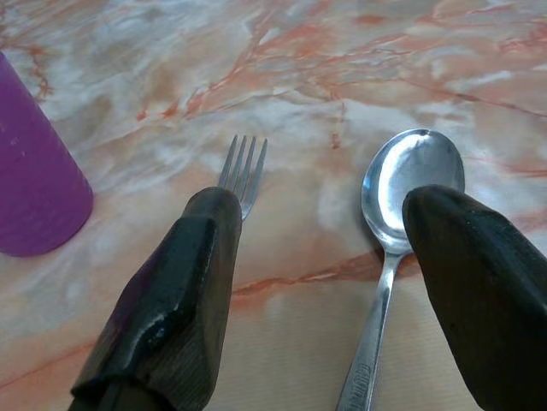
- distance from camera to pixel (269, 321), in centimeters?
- 13.4 centimeters
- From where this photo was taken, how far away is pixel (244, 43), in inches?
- 11.6 inches
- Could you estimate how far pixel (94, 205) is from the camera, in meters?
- 0.196 meters
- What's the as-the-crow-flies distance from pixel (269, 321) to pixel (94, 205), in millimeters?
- 127 millimeters
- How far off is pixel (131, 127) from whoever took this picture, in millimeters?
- 243 millimeters
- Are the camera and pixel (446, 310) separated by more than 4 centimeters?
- yep
